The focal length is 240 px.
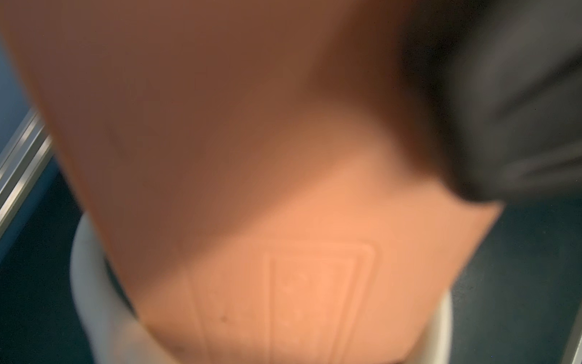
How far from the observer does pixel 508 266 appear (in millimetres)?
324

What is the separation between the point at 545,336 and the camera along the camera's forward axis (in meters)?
0.307

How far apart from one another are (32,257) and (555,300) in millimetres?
705

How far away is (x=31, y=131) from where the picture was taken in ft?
0.887

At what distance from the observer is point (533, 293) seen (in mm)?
318

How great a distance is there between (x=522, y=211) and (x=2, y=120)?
0.672 meters

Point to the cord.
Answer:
(93, 303)

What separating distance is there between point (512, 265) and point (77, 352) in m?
0.584

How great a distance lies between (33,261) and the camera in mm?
315

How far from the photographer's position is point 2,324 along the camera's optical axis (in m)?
0.295

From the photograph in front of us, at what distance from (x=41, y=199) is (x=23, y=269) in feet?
0.317

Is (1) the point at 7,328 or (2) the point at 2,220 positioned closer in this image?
(2) the point at 2,220

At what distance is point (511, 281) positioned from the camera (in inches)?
12.61

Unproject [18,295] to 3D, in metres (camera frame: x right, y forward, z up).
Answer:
(-0.391, 0.305, -0.152)

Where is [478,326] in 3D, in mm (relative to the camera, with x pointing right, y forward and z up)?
(232, 308, -169)

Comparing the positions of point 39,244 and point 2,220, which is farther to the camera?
point 39,244

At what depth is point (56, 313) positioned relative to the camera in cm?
30.1
